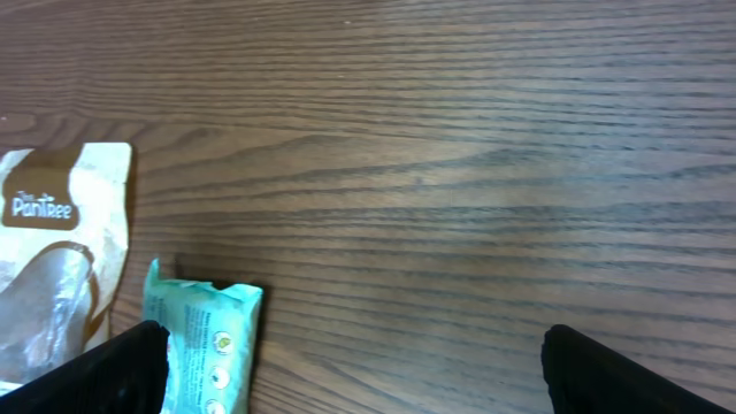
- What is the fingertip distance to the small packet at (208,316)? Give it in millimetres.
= 134
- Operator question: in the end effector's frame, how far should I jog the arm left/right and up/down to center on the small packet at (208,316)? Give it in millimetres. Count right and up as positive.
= -83, -65
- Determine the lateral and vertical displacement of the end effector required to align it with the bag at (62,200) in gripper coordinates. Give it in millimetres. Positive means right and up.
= -214, -34
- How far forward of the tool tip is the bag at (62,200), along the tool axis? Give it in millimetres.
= 164
